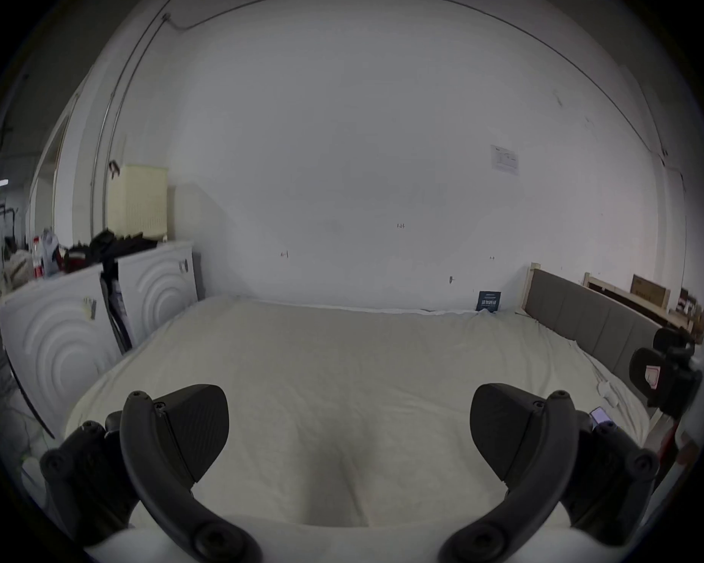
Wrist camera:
From where this photo was taken, how far away is point (271, 175)? 109 centimeters
How far is point (394, 203) from me, looking through this camera? 110 centimeters
For this image, determine the depth of point (413, 138). 100 centimeters
Estimate depth: point (326, 139). 102 centimeters
Measure the straight-line distance from point (350, 109) to point (485, 364). 141 centimeters
How much distance lies between point (271, 175) and point (382, 224), point to point? 70 centimeters
Point (350, 109) is how far from the camera? 97 centimeters
Estimate the true distance between point (394, 203) and point (326, 139). 52 centimeters
